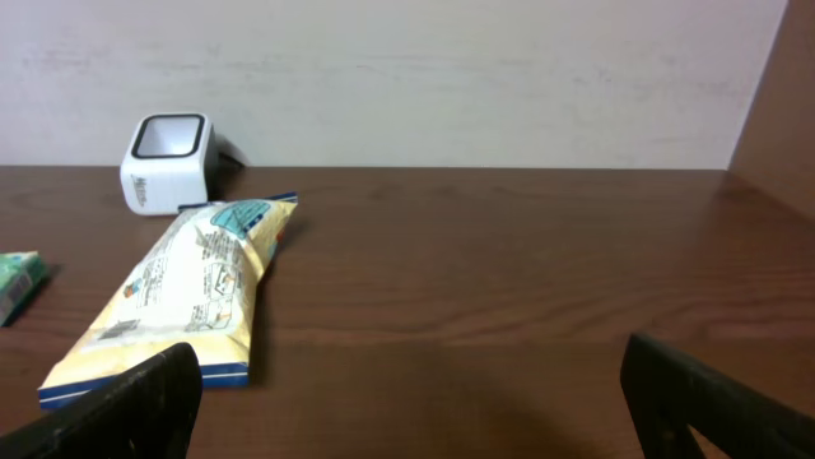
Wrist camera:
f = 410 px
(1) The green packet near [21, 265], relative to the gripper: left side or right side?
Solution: Left.
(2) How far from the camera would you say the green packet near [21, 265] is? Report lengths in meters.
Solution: Around 0.344 m.
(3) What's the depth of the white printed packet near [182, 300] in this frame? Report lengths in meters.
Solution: Around 0.302 m.
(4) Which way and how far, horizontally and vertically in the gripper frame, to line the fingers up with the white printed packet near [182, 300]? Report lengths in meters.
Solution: Left by 0.164 m, down by 0.103 m.
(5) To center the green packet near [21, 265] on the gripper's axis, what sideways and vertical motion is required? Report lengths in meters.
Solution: Left by 0.324 m, down by 0.101 m.
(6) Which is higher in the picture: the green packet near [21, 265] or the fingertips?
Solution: The green packet near [21, 265].
